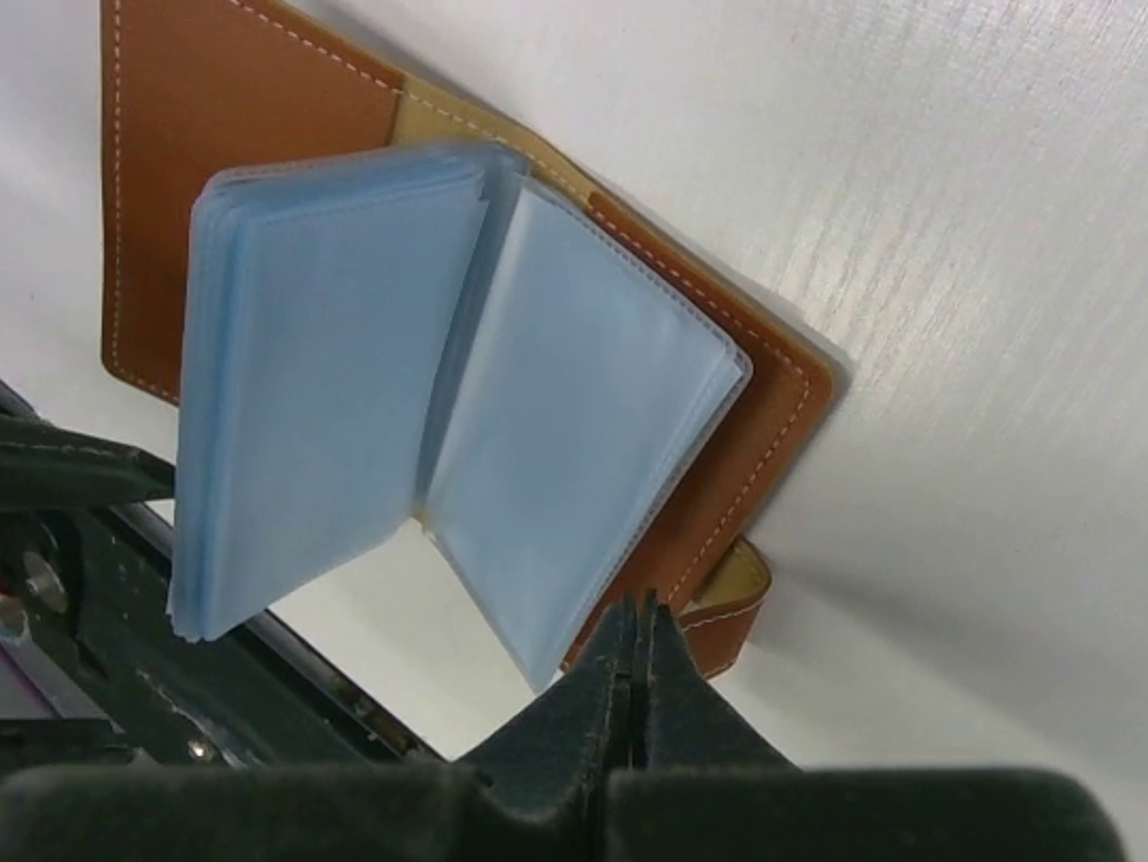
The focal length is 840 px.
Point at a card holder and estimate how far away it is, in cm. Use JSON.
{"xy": [412, 323], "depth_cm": 15.6}
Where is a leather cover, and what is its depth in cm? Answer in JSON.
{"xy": [215, 83], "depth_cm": 15.9}
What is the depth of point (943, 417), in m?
0.14
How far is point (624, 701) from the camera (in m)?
0.10
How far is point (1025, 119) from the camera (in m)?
0.12
